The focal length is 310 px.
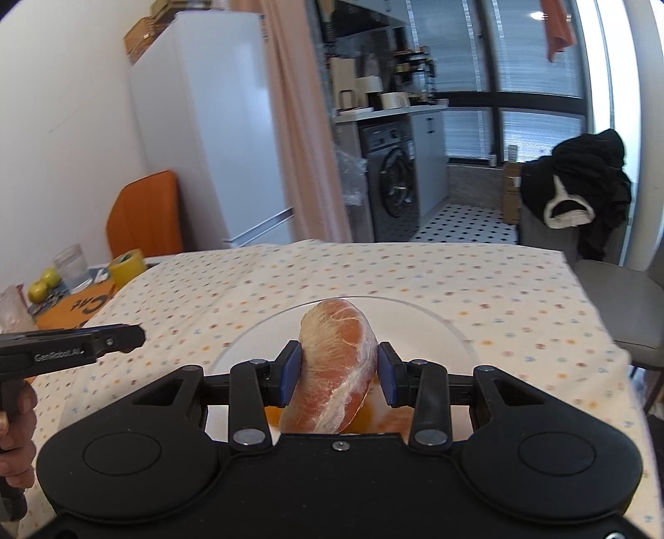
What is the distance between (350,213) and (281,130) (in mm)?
616

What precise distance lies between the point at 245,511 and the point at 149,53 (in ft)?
4.465

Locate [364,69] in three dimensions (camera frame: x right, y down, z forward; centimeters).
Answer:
(19.0, -166.1, 210.3)

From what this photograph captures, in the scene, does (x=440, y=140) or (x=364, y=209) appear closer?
(x=364, y=209)

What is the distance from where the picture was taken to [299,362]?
125 mm

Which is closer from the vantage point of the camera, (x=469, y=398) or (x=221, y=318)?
(x=469, y=398)

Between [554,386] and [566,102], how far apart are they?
2.516 meters

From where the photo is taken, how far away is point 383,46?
2.171 metres

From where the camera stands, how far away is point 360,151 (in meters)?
1.496

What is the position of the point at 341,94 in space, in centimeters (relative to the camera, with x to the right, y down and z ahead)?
(0.2, -95.9, 145.7)

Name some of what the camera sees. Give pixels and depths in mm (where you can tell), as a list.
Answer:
- large peeled pomelo segment (334, 369): 119 mm
- plate (423, 319): 250 mm
- glass (71, 265)

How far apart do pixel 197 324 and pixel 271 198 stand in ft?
2.867

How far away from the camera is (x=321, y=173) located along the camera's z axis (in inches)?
48.03

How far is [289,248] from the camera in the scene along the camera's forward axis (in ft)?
1.624

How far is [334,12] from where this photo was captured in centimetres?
124.9

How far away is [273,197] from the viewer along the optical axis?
1.147 metres

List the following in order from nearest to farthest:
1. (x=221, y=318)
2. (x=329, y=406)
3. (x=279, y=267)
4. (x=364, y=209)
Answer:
1. (x=329, y=406)
2. (x=221, y=318)
3. (x=279, y=267)
4. (x=364, y=209)

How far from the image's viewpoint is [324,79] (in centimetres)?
117.2
